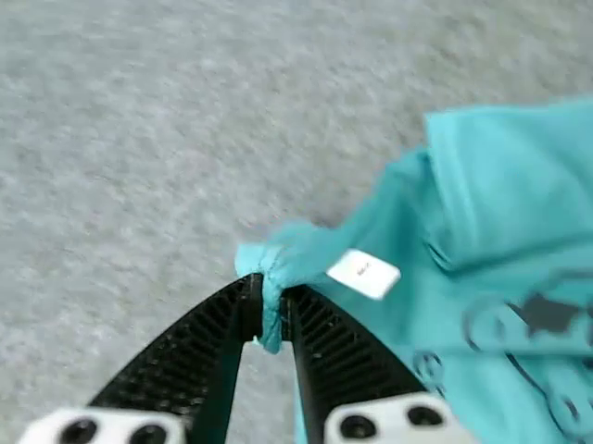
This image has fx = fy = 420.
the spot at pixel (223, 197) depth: 22.3 centimetres
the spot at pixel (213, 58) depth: 23.6 centimetres
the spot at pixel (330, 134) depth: 21.8 centimetres
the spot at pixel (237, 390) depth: 20.9 centimetres
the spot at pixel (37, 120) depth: 25.3 centimetres
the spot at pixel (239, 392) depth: 20.8 centimetres
